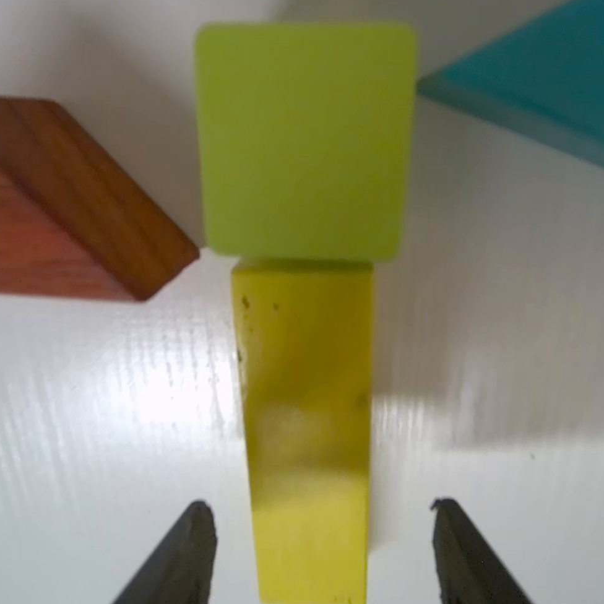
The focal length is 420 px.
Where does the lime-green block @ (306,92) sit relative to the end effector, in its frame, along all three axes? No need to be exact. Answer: 0 inches to the left / 3 inches up / 0 inches forward
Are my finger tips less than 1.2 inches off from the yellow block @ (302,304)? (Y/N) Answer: N
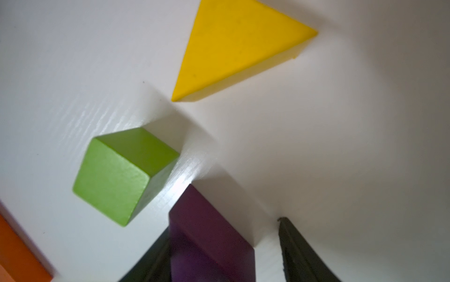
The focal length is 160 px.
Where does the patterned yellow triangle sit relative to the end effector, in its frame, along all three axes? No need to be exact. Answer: 0 inches to the right / 4 inches up / 0 inches forward
